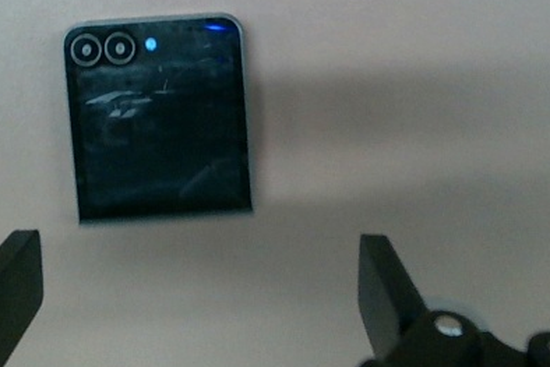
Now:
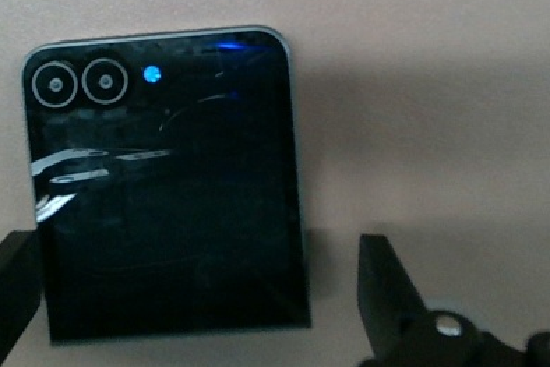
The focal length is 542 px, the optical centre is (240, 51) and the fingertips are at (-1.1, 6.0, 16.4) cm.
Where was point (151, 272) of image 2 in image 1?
[148, 178]
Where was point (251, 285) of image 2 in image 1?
[214, 187]
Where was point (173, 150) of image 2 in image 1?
[164, 96]
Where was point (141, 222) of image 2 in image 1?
[142, 143]
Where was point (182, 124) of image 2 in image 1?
[170, 80]
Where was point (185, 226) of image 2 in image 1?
[171, 148]
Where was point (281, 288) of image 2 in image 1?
[234, 188]
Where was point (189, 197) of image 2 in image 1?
[174, 128]
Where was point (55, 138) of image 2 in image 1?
[85, 86]
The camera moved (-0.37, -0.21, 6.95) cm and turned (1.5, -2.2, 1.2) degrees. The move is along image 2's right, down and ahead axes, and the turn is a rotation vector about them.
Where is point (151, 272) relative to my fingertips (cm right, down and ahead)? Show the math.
In image 1: (148, 178)
Lens distortion: small
Corrected for the turn = (148, 178) rotated by (-1.5, 2.2, -1.2) degrees = (172, 194)
Disparity in y = 194 - 272 = -78 px
Pixels from centre = 194 - 51 = 143 px
Depth = (focal length * move down - pixels from centre * move ahead) / disparity = (542 * (-0.21) - 143 * 6.95) / (-78) = (-113.82 - 993.85) / (-78) = -1107.67 / (-78) = 14.2 cm
Right of the camera = (x - centre x) * depth / focal length = (151 - 240) * 14.2 / 542 = -2.3 cm
Down from the camera = (y - centre y) * depth / focal length = (272 - 51) * 14.2 / 542 = 5.8 cm
Offset = (right, down, depth) - fingertips = (-2.3, 5.8, 14.2) - (-1.1, 6.0, 16.4) = (-1.2, -0.2, -2.2) cm
Between the fingers? yes
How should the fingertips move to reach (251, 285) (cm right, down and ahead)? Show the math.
In image 1: (214, 187)
Lens distortion: small
Corrected for the turn = (214, 187) rotated by (-1.5, 2.2, -1.2) degrees = (238, 202)
Disparity in y = 202 - 285 = -83 px
Pixels from centre = 202 - 51 = 151 px
Depth = (focal length * move down - pixels from centre * move ahead) / disparity = (542 * (-0.21) - 151 * 6.95) / (-83) = (-113.82 - 1049.45) / (-83) = -1163.27 / (-83) = 14.0 cm
Right of the camera = (x - centre x) * depth / focal length = (251 - 240) * 14.0 / 542 = 0.3 cm
Down from the camera = (y - centre y) * depth / focal length = (285 - 51) * 14.0 / 542 = 6.0 cm
Offset = (right, down, depth) - fingertips = (0.3, 6.0, 14.0) - (-1.1, 6.0, 16.4) = (1.4, 0.0, -2.4) cm
Between the fingers? yes
